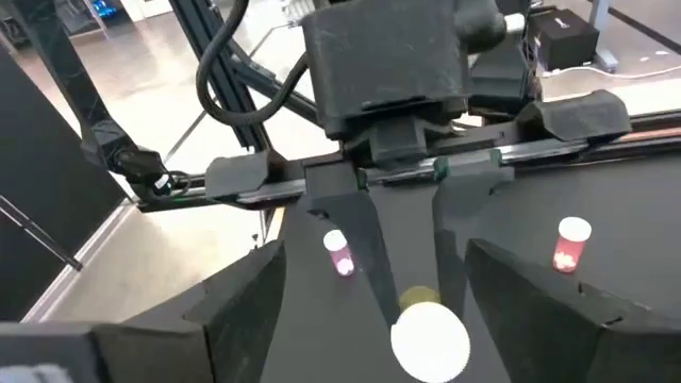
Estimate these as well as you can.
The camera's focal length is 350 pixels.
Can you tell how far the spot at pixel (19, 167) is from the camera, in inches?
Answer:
67.0 inches
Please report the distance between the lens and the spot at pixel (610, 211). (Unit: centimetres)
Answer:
41.6 centimetres
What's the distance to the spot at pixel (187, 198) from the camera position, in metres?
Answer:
0.619 metres
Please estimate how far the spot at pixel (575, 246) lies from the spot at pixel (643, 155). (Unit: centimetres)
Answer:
24.3 centimetres
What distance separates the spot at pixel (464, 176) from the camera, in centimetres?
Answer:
14.5 centimetres
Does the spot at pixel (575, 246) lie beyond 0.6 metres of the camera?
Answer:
no
